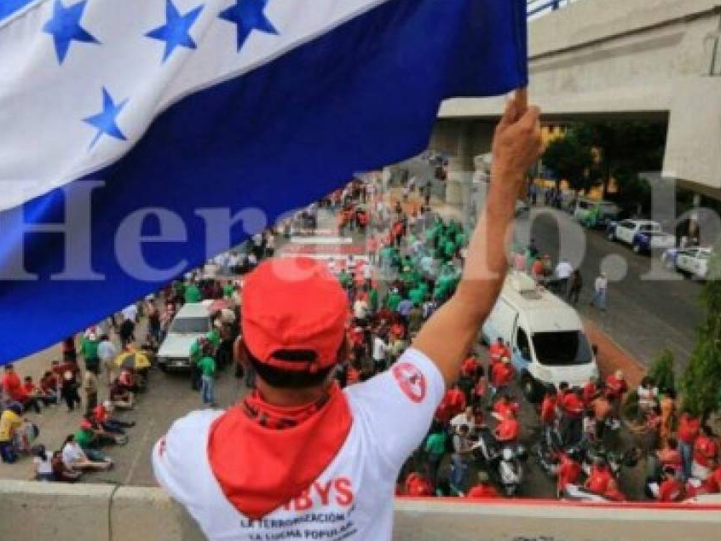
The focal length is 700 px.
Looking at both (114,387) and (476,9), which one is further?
(114,387)

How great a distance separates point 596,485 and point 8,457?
9.61m

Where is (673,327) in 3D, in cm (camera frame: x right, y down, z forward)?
(905, 163, 2100)

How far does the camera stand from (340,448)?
5.14 ft

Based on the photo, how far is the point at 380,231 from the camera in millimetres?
31602

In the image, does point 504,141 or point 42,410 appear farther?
point 42,410

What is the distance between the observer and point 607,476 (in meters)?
9.77

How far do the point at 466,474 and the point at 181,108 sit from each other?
10.3m

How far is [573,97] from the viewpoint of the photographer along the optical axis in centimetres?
1259

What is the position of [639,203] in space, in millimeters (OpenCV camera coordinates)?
(14148, -3454, 36404)

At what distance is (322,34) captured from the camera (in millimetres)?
2425

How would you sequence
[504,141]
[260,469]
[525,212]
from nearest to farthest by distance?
[260,469] → [504,141] → [525,212]

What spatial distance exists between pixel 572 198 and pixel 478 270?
41.6 meters

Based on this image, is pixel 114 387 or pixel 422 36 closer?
pixel 422 36

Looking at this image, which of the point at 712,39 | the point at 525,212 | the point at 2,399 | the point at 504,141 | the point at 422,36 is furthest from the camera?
the point at 525,212

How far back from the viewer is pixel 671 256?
27729 millimetres

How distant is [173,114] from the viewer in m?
2.29

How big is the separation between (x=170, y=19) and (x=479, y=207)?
23499 millimetres

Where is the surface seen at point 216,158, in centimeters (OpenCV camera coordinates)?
(-50, -39, 238)

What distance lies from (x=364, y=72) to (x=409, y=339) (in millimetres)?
14585

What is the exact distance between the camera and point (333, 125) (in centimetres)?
248

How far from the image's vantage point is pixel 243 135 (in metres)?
2.41

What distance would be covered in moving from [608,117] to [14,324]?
13.7 meters
